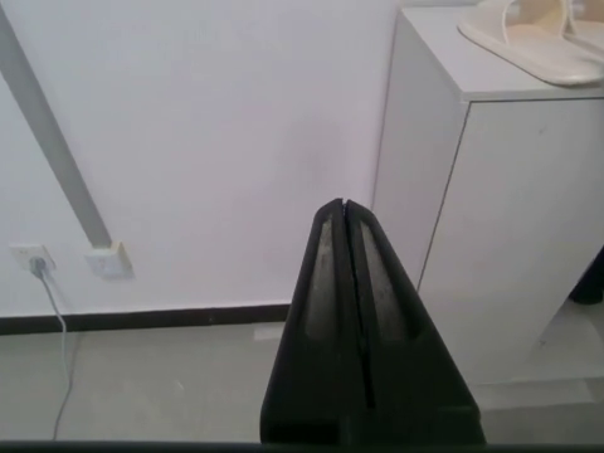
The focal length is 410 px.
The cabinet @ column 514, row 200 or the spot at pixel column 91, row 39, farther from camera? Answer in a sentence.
Of the cabinet @ column 514, row 200 and the spot at pixel column 91, row 39, the one with the larger depth is the spot at pixel column 91, row 39.
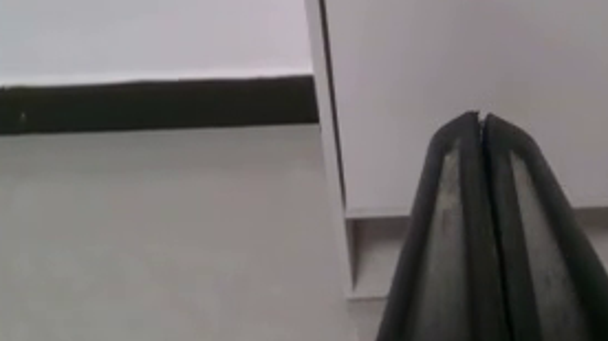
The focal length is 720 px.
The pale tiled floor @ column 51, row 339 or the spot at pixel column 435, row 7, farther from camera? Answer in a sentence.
Of the pale tiled floor @ column 51, row 339 and the spot at pixel column 435, row 7, the one with the larger depth is the pale tiled floor @ column 51, row 339.
